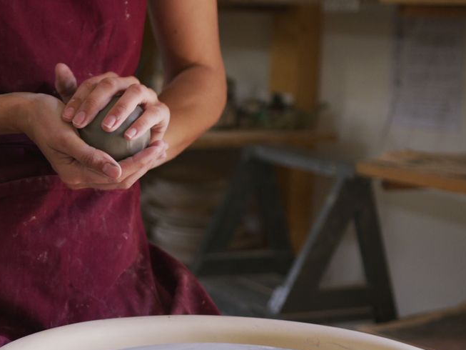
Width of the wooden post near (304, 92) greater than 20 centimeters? no
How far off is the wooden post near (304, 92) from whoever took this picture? 318.0 centimeters
